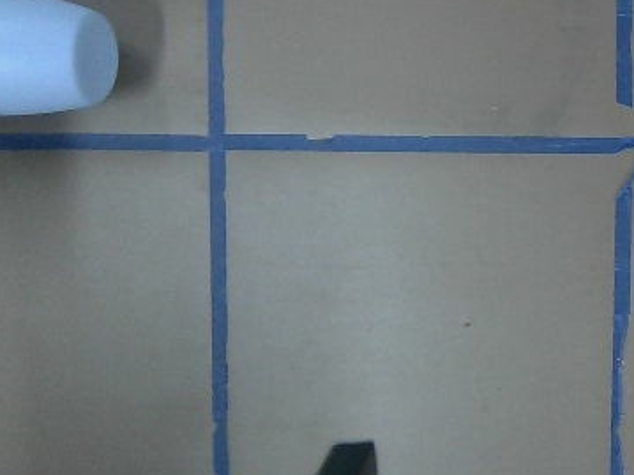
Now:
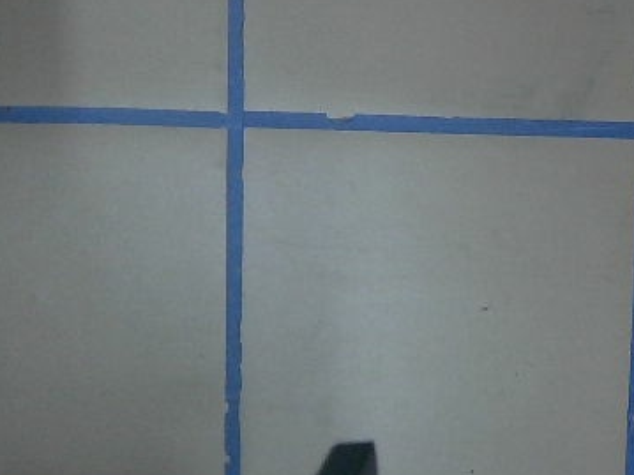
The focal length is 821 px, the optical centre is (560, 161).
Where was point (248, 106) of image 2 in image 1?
[229, 129]
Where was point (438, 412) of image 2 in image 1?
[423, 428]
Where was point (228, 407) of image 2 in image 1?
[215, 426]
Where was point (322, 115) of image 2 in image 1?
[302, 137]
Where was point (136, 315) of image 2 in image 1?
[123, 337]
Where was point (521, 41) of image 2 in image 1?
[497, 60]
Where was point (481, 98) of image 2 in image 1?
[459, 116]
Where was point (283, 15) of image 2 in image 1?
[262, 38]
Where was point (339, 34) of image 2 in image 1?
[318, 56]
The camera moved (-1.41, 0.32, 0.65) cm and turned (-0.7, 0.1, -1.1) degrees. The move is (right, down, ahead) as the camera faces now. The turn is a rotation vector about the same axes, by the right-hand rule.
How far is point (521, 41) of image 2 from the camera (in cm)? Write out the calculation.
Same point in image 1: (497, 60)
Lens distortion: small
Corrected for the turn = (497, 60) rotated by (0.7, -0.1, 1.1) degrees = (498, 49)
Disparity in x = 498 - 521 = -23 px
Pixels from centre = 498 - 560 = -62 px
Depth = (focal length × move right - pixels from centre × move ahead) / disparity = (821 × (-1.41) - (-62) × 0.65) / (-23) = (-1157.61 - (-40.3)) / (-23) = -1117.31 / (-23) = 48.6 cm
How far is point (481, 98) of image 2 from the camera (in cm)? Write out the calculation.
Same point in image 1: (459, 116)
Lens distortion: small
Corrected for the turn = (459, 116) rotated by (0.7, -0.1, 1.1) degrees = (458, 104)
Disparity in x = 458 - 481 = -23 px
Pixels from centre = 458 - 560 = -102 px
Depth = (focal length × move right - pixels from centre × move ahead) / disparity = (821 × (-1.41) - (-102) × 0.65) / (-23) = (-1157.61 - (-66.3)) / (-23) = -1091.31 / (-23) = 47.4 cm
